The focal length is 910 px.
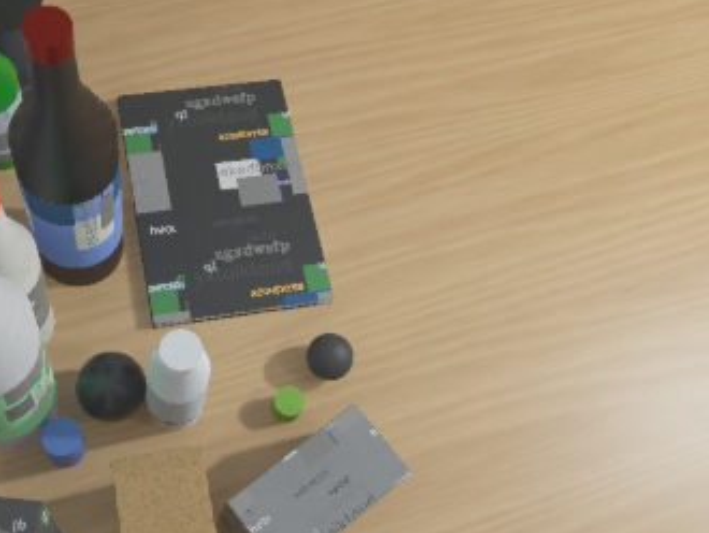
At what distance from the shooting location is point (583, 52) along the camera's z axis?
0.982 metres

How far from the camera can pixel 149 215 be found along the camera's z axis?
790 millimetres

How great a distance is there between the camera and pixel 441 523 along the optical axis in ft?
2.451

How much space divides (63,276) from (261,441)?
0.216 meters

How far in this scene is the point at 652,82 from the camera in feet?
3.224

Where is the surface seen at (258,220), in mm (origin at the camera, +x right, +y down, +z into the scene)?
(-87, -41, 811)

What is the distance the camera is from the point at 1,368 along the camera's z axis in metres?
0.532

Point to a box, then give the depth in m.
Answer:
(312, 495), 0.657 m

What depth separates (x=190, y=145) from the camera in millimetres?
828

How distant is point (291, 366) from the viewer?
774mm

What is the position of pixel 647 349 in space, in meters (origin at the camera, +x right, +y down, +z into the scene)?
(0.256, 0.073, 0.852)

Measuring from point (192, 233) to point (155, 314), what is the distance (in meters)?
0.084

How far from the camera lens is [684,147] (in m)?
0.956
